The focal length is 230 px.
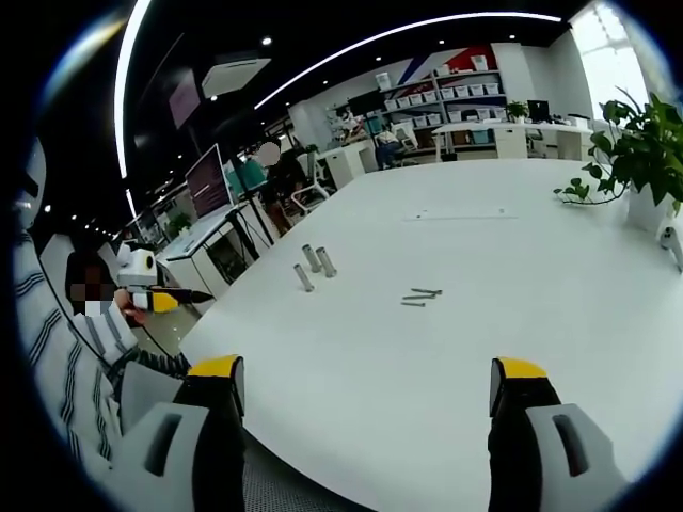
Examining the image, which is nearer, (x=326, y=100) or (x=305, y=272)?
(x=305, y=272)

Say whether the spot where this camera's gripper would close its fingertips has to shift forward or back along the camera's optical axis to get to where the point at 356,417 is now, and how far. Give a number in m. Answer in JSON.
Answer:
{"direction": "forward", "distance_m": 0.091}

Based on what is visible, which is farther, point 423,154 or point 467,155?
point 423,154

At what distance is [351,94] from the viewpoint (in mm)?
4600

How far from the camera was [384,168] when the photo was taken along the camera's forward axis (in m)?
3.925

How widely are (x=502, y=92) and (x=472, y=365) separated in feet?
17.442

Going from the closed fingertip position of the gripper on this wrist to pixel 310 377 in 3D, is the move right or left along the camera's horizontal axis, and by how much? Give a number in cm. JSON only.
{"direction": "left", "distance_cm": 6.8}

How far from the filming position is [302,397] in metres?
0.258

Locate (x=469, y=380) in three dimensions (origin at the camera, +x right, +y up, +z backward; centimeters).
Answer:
(12.9, -13.6, -20.9)

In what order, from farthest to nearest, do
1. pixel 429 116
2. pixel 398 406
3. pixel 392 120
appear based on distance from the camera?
1. pixel 392 120
2. pixel 429 116
3. pixel 398 406

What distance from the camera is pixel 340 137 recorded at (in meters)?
4.594

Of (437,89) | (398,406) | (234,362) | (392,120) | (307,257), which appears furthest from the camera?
(392,120)

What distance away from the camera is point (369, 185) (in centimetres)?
97.4

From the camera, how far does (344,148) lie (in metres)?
3.433

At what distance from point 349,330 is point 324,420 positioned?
0.481 ft

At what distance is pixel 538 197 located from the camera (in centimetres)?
45.7

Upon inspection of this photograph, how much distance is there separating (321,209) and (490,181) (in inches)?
25.51

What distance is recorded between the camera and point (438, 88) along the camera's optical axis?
3.582m

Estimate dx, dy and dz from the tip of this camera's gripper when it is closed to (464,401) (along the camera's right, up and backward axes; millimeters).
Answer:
(114, -91, -65)

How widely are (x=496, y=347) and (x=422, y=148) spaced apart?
505.8cm

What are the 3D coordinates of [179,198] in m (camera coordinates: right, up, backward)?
(-4.033, 1.422, -3.890)

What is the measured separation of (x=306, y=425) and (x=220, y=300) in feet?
1.559

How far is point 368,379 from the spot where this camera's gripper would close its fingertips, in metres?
0.159

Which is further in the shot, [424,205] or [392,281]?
[424,205]

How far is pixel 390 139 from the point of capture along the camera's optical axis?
392.0 centimetres

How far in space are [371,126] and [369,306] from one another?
13.364 ft

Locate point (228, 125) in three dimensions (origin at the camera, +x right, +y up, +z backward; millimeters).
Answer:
(-1114, 1192, -1496)
